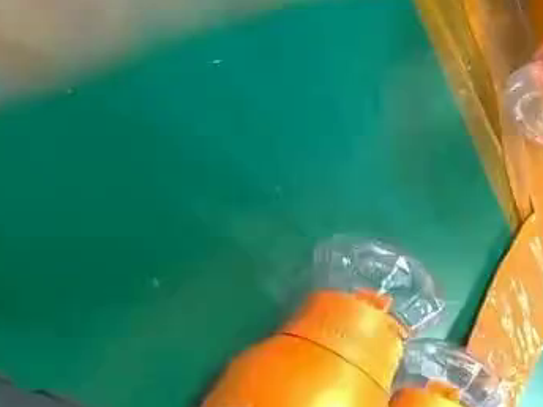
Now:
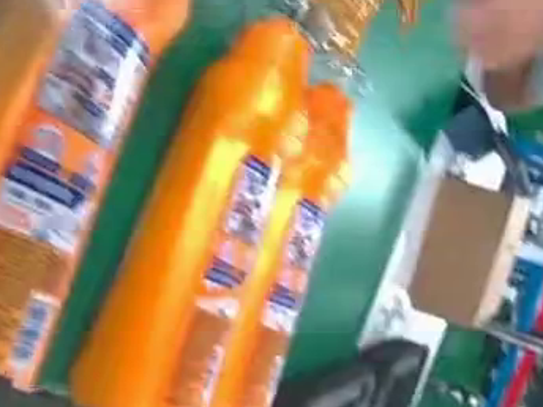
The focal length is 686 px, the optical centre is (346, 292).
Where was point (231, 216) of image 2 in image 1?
out of view
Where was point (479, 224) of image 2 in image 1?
out of view
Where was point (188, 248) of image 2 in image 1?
out of view
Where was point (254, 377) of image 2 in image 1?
out of view
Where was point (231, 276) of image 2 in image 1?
out of view
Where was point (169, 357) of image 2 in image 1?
out of view
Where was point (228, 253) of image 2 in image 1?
out of view
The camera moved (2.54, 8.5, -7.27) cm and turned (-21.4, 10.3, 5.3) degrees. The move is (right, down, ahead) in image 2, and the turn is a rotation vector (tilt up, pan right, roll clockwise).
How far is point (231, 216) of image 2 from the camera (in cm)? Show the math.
Match in image 1: out of view, so can't triangulate
Estimated depth ≈ 41.6 cm
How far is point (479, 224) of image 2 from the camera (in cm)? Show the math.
Match in image 1: out of view, so can't triangulate
Estimated depth ≈ 106.3 cm
